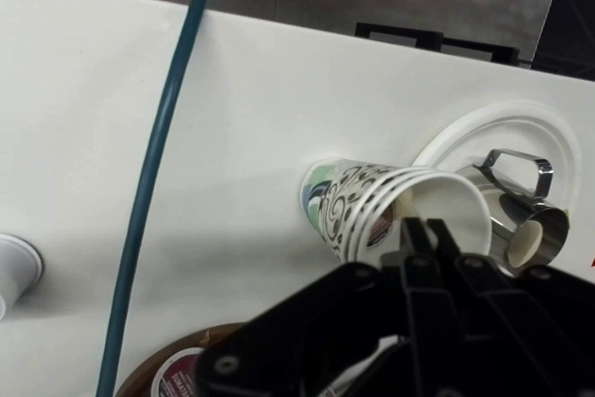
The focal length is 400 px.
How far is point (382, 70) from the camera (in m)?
0.312
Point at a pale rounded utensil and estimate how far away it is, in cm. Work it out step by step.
Pixel: (525, 242)
Opposite edges: (509, 263), (539, 223)
Span in pixels = √((539 - 509)² + (263 - 223)²) = 50 px
True span ≈ 3.6 cm
Distance from the camera = focal length · true span / span in pixels = 400 · 3.6 / 50 = 28.8 cm
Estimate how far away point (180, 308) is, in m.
0.334
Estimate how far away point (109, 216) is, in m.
0.282
